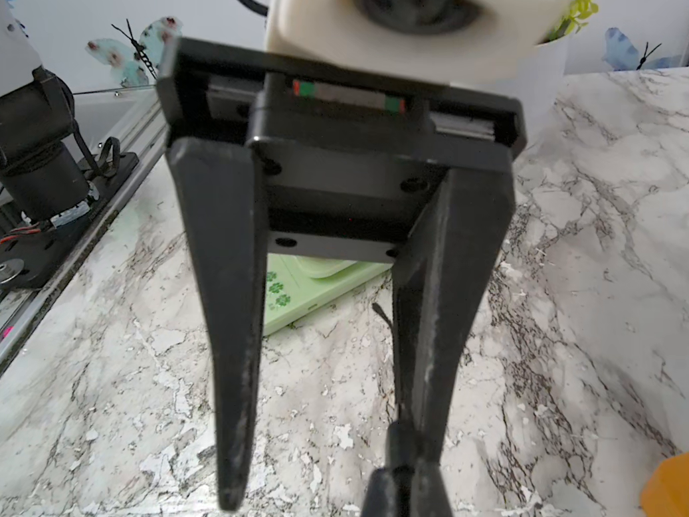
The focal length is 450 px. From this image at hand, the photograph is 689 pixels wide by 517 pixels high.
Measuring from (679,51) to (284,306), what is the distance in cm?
65.2

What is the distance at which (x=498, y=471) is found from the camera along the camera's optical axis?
0.257m

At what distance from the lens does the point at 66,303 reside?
42.1cm

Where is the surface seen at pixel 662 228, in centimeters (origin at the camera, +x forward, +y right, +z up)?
(36.0, 27.7, 2.5)

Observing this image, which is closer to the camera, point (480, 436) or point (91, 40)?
point (480, 436)

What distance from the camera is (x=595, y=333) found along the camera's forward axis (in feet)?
0.996

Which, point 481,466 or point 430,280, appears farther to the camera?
point 481,466

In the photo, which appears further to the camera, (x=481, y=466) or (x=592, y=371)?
(x=592, y=371)

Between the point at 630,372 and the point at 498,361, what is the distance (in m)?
0.085

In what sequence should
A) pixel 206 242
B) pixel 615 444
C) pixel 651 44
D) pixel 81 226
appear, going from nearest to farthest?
pixel 206 242
pixel 615 444
pixel 81 226
pixel 651 44

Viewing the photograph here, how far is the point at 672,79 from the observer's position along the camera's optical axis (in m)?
0.523

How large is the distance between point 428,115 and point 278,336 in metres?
0.272

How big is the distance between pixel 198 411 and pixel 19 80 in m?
0.306

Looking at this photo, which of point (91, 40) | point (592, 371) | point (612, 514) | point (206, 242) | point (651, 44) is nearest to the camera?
point (206, 242)

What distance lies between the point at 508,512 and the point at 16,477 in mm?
306

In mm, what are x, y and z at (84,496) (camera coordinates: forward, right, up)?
(296, -156, -135)

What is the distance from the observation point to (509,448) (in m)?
0.264

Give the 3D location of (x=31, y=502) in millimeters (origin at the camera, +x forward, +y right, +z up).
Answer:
(301, -189, -138)

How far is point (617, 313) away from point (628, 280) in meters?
0.035

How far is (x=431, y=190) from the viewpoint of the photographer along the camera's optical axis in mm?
106

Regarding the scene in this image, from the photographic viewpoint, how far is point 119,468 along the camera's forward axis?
11.99 inches

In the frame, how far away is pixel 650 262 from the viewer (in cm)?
33.7

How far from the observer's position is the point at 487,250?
104mm
